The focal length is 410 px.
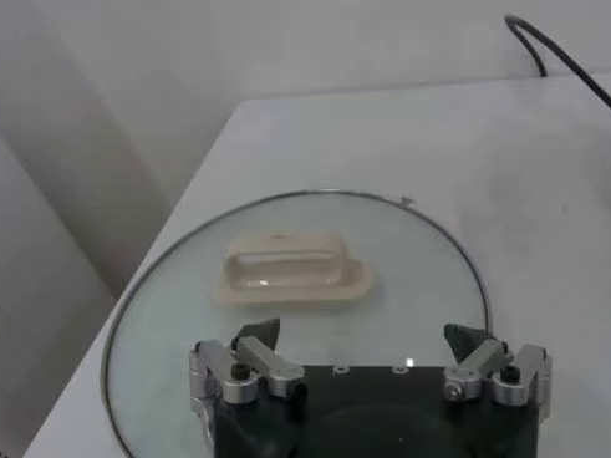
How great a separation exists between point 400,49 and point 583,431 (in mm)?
504

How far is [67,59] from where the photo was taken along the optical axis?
0.628 m

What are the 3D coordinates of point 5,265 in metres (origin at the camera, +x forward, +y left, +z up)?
(0.559, 0.385, -0.047)

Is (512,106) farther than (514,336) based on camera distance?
Yes

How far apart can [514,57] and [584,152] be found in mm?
214

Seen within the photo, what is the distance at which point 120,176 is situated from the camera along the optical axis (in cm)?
75.8

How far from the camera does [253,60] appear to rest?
59.7 cm

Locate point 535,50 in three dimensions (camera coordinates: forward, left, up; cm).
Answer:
(53.9, -32.0, 24.8)

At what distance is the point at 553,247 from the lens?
1.049 feet

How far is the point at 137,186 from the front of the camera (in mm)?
769

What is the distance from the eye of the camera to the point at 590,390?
23.1cm

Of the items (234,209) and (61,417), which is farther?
(234,209)

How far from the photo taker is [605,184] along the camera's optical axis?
0.366 metres

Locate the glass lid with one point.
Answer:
(192, 311)

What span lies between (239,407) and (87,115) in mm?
676

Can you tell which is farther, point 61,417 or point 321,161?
point 321,161

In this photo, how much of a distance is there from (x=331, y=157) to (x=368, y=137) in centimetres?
5.9

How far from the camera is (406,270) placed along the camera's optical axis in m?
0.325
